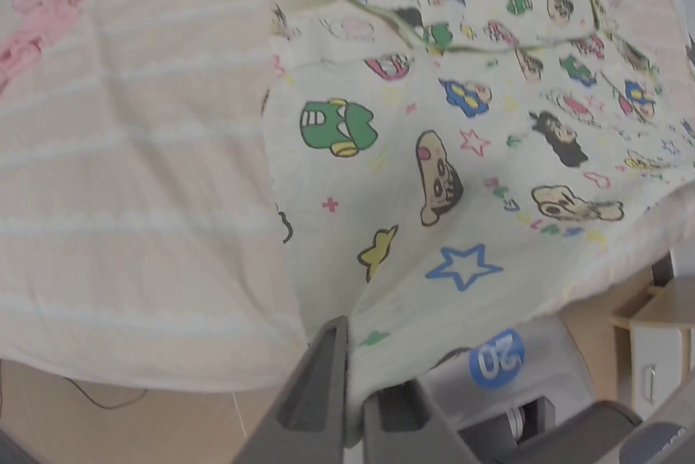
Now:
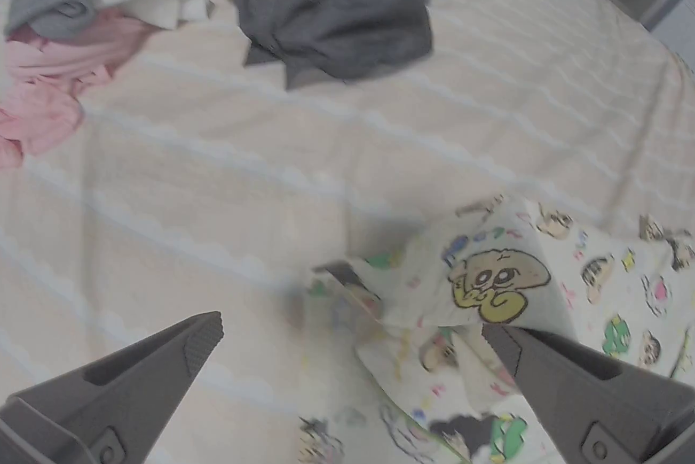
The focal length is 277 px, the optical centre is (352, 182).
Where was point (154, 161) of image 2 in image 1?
out of view
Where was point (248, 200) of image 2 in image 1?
out of view
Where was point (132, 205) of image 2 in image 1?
[131, 19]
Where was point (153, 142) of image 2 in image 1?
out of view
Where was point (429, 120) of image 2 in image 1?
out of view
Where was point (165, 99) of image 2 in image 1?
out of view
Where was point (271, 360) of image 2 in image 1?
[235, 39]
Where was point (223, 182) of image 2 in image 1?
out of view
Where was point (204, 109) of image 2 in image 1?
out of view
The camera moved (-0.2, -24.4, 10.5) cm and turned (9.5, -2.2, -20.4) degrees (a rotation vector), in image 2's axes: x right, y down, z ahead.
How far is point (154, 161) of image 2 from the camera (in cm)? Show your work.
Same point in image 1: out of view, so can't triangulate
Depth by eye ~ 19.9 cm
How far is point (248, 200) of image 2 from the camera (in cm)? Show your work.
Same point in image 1: out of view, so can't triangulate
Depth by eye ~ 20.1 cm
